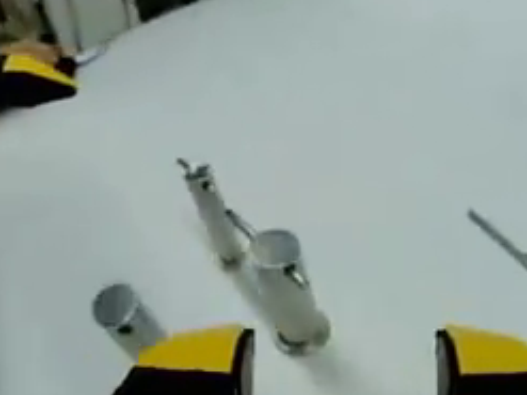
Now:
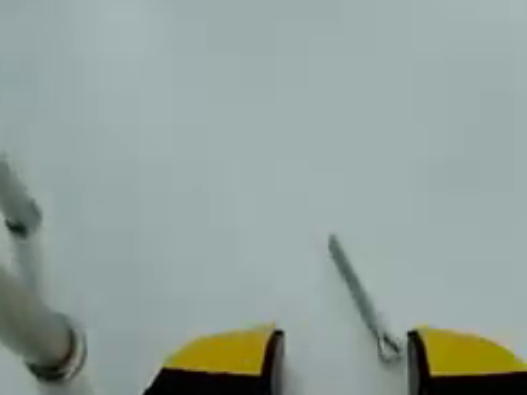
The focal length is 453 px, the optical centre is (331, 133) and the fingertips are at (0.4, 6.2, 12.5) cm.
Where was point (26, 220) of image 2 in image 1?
[238, 256]
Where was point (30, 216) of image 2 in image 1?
[240, 253]
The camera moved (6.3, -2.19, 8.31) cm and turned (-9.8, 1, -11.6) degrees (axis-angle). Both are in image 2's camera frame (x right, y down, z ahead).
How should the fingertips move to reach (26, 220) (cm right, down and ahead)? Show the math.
In image 1: (238, 256)
Lens distortion: too large to triangulate
Depth: about 15.1 cm
Right of the camera: about -12.4 cm
Down from the camera: about 3.5 cm
From the fingertips = (right, down, depth) - fingertips = (-12.4, 3.5, 15.1) - (0.4, 6.2, 12.5) = (-12.8, -2.7, 2.6) cm
Would closing now pinch that exact spot? no
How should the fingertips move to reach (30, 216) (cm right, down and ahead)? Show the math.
In image 1: (240, 253)
Lens distortion: too large to triangulate
Depth: about 15.3 cm
Right of the camera: about -12.3 cm
Down from the camera: about 3.4 cm
From the fingertips = (right, down, depth) - fingertips = (-12.3, 3.4, 15.3) - (0.4, 6.2, 12.5) = (-12.7, -2.8, 2.8) cm
Would closing now pinch that exact spot? no
